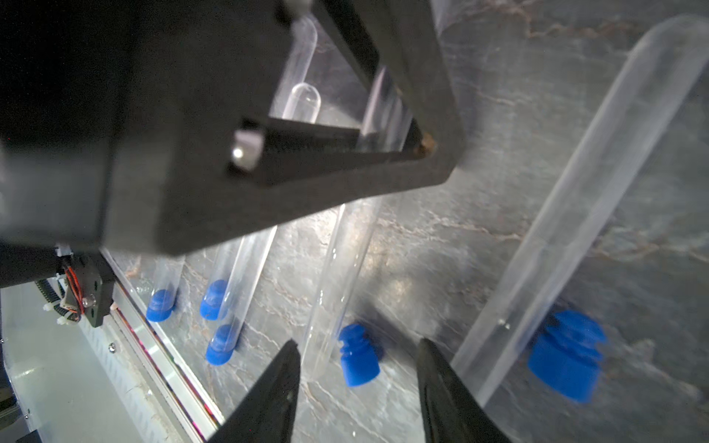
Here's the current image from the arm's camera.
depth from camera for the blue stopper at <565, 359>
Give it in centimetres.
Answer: 7.2
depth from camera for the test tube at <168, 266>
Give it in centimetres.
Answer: 18.8
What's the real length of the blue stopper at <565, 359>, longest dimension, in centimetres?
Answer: 2.2
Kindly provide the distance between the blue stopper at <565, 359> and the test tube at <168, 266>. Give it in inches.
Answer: 9.2
